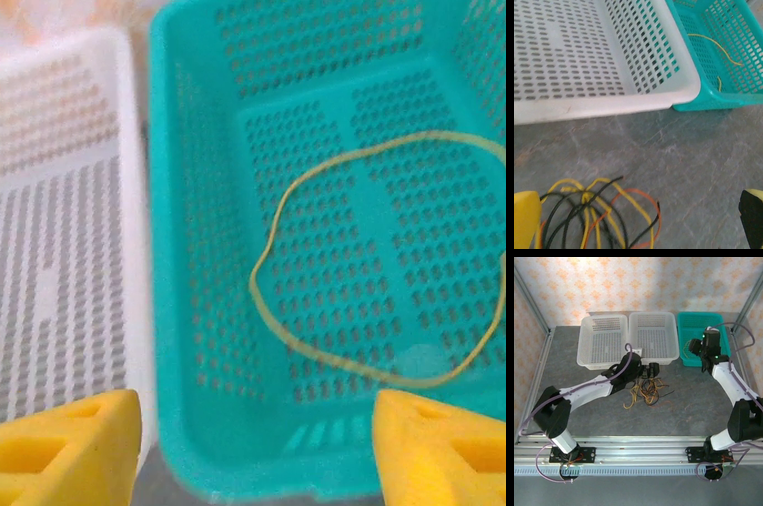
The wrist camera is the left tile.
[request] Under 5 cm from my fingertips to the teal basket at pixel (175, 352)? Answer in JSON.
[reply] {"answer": false}
